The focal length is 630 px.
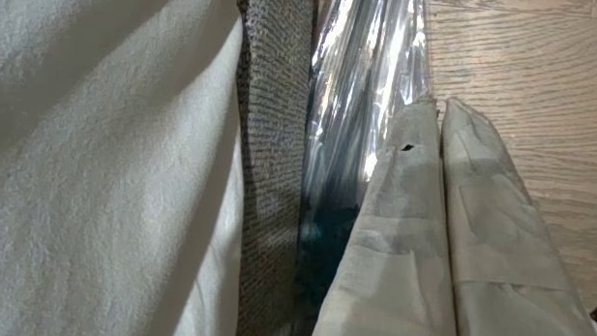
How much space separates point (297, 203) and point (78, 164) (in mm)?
291

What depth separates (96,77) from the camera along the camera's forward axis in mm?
161

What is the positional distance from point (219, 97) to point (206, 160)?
0.089 ft

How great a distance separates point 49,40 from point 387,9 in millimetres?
460

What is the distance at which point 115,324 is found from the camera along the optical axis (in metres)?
0.170

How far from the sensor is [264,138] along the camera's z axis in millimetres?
331

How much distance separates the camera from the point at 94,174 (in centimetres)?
16.7

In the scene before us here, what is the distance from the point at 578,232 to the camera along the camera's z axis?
1.915ft

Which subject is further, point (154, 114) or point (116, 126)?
point (154, 114)

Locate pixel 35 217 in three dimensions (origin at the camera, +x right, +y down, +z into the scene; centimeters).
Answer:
(-5.6, 1.0, 14.2)

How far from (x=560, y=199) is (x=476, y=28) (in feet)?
0.607

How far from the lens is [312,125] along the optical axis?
0.565 metres

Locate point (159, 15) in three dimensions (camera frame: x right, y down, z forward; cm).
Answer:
(-3.9, -4.4, 18.6)

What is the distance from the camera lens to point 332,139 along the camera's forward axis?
565 mm

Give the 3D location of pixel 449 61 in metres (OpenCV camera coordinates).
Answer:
(0.146, -0.102, 0.590)

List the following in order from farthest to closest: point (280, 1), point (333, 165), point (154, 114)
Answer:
point (333, 165), point (280, 1), point (154, 114)

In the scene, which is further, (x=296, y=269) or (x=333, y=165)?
(x=333, y=165)

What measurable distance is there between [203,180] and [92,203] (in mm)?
59

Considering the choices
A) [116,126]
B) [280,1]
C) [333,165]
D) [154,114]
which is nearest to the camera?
[116,126]

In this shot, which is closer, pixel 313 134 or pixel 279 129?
pixel 279 129

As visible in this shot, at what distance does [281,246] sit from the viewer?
1.284ft

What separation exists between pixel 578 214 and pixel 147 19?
0.516 metres

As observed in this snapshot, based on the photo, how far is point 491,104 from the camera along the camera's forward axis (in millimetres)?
589
